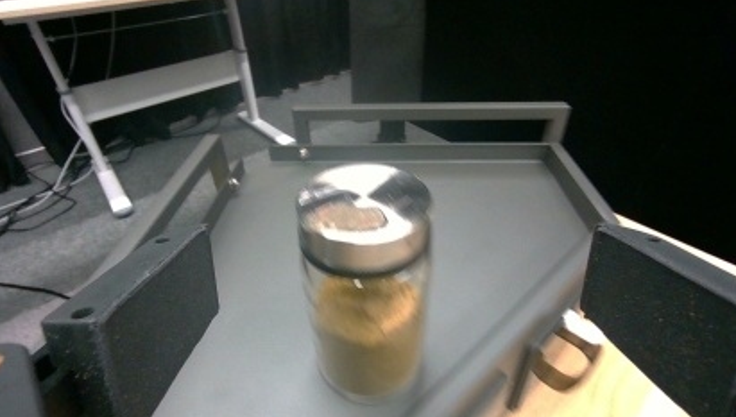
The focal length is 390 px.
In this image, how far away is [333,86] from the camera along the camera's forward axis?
316.0cm

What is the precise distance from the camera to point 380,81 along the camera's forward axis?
1251 millimetres

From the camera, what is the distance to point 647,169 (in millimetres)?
942

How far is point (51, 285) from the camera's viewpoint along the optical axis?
1446 mm

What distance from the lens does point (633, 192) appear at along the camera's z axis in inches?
38.85

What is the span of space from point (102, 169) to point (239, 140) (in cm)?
75.8

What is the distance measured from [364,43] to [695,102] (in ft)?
2.796

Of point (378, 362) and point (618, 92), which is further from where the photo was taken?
point (618, 92)

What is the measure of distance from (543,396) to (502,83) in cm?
102.6

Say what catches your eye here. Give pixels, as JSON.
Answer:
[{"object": "brown spice jar", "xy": [366, 281]}]

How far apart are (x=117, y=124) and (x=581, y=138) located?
244.3cm

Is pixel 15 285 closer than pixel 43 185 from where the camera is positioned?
Yes

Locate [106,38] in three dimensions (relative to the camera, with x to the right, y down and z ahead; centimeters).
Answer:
(-134.6, -87.6, 197.9)

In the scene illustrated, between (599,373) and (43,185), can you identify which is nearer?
(599,373)

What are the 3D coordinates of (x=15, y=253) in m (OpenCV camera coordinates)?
(-1.471, 0.187, 1.599)

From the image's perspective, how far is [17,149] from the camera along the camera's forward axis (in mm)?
2066

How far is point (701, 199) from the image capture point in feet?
2.888

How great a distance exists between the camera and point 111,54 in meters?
2.025
